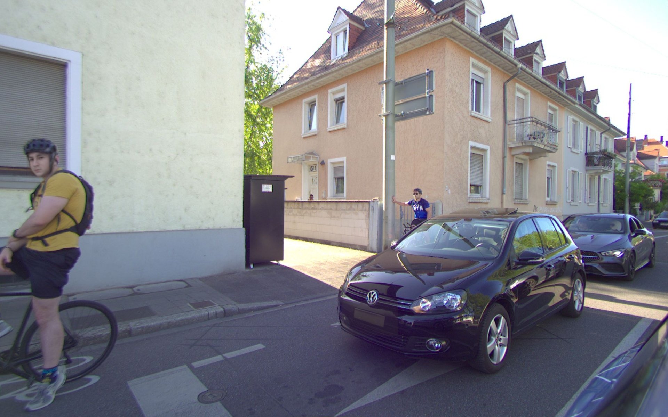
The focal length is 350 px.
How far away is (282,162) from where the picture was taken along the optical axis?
20.2 meters

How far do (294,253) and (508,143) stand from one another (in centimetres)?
1146

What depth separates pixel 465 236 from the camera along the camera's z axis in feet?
17.3

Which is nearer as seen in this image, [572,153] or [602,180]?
[572,153]

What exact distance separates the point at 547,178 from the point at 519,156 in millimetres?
3320

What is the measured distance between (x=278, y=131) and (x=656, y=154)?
71.0m

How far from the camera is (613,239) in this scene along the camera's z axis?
738 cm

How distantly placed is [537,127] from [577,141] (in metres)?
7.28

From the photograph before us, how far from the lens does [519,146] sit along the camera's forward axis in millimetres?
15539

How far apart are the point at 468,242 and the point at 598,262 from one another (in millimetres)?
4153

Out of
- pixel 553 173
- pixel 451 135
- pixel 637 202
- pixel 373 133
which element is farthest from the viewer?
pixel 637 202

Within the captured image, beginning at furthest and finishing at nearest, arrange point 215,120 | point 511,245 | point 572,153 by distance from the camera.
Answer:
1. point 572,153
2. point 215,120
3. point 511,245

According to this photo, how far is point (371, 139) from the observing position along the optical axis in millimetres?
14716

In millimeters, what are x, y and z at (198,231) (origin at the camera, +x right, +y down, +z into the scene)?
(-2501, 500, 6600)

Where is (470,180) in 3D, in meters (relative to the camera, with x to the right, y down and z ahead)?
(5.38, -0.87, 13.21)

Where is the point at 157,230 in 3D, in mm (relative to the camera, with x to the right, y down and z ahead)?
(-3063, 441, 6133)

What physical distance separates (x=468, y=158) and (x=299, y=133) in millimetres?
9239

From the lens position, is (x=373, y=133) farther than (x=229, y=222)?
Yes

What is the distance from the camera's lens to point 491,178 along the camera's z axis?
14.3m

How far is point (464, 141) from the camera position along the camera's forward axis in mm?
12907

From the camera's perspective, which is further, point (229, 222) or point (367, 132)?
point (367, 132)

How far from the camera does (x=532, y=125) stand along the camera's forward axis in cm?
1698

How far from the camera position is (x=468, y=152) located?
1312 centimetres
